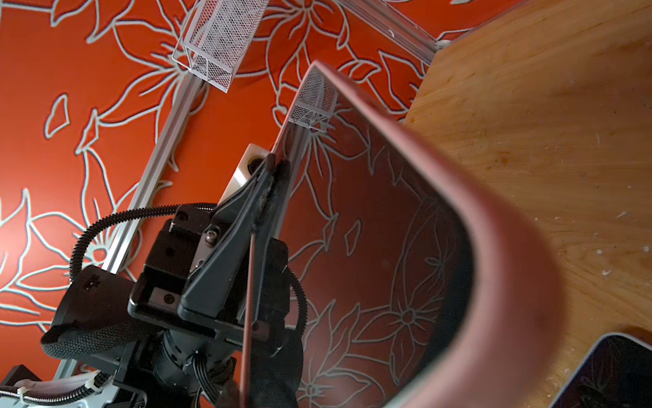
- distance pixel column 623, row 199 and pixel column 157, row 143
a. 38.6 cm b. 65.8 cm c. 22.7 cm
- b. 65.8 cm
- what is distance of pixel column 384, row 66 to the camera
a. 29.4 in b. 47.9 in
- a. 29.4 in
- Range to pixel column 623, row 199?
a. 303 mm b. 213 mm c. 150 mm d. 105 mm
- a. 303 mm
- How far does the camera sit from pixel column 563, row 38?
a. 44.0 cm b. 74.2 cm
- a. 44.0 cm
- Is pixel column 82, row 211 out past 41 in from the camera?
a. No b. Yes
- a. No
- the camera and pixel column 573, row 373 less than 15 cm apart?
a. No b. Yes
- a. No
